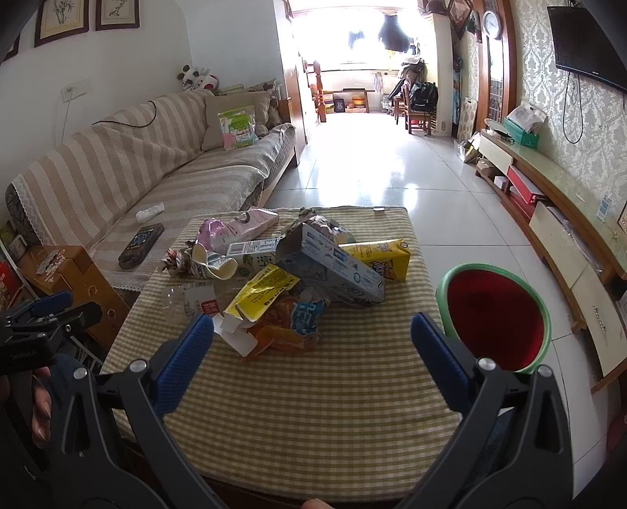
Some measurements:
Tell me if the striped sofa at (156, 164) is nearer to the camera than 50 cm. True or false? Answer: False.
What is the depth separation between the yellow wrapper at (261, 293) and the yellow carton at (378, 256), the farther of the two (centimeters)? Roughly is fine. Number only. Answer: 4
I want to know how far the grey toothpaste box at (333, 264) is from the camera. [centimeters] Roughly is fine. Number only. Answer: 27
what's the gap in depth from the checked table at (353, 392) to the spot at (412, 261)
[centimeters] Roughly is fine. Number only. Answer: 15
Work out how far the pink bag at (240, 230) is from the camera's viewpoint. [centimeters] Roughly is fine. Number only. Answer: 45
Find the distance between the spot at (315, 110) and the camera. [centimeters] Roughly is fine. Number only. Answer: 314
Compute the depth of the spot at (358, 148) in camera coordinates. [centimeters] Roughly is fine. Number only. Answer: 223
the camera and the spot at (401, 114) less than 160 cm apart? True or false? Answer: False.
